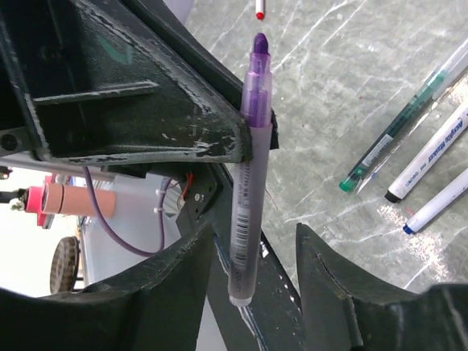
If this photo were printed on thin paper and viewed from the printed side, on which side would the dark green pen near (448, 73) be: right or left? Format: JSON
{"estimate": "right"}

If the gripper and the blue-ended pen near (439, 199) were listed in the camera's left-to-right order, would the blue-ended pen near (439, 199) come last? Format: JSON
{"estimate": "yes"}

